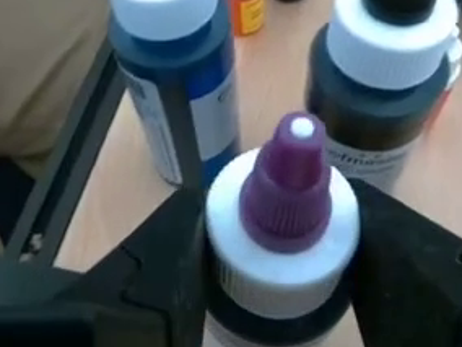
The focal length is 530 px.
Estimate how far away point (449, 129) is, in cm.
20.6
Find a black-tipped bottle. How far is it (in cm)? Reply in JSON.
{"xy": [378, 65], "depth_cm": 11.6}
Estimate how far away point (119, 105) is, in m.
0.23
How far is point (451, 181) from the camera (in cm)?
19.4
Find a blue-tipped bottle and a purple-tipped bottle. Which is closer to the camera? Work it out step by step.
Blue-tipped bottle: pixel (168, 25), depth ≈ 13.0 cm
Purple-tipped bottle: pixel (283, 197), depth ≈ 8.1 cm
Compare the depths: 8.1 < 13.0
Closer: purple-tipped bottle
